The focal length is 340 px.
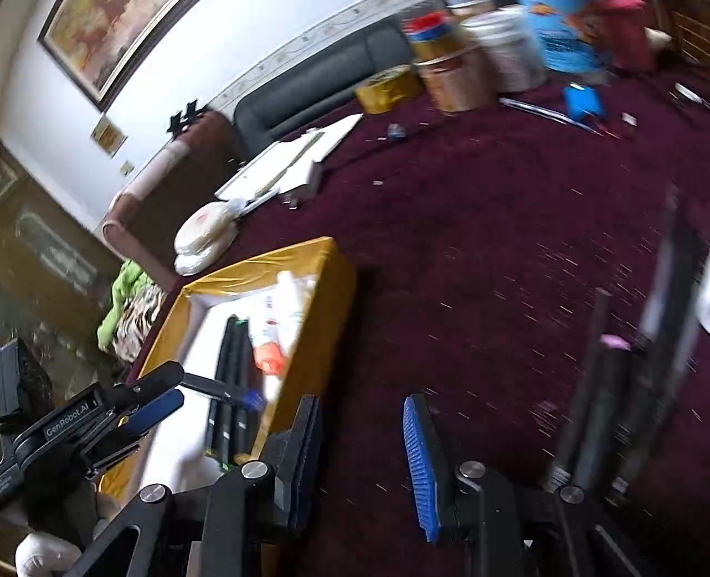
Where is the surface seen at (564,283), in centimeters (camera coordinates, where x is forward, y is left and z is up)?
(17.8, -12.6, 0.5)

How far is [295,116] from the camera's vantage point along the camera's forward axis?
1457 millimetres

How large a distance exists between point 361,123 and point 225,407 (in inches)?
19.06

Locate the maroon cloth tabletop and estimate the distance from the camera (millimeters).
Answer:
(467, 256), 233 millimeters

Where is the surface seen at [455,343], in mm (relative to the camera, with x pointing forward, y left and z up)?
(194, -60, -32)

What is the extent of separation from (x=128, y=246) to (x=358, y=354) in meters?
1.400

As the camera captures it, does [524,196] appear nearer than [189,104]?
Yes

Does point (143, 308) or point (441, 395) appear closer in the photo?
point (441, 395)

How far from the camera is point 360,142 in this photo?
0.469 metres

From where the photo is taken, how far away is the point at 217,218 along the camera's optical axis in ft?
1.579

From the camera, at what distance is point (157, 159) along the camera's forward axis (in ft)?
4.427

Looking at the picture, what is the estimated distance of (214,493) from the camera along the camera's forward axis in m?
0.061

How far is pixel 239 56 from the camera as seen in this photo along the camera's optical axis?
4.783 ft

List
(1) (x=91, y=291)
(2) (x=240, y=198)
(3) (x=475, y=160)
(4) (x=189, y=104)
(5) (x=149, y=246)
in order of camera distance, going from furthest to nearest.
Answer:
(1) (x=91, y=291) → (4) (x=189, y=104) → (5) (x=149, y=246) → (2) (x=240, y=198) → (3) (x=475, y=160)

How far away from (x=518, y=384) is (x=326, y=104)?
151.8 cm

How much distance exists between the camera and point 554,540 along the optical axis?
0.051 meters

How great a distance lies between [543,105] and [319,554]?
17.92 inches

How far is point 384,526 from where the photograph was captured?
5.66 inches
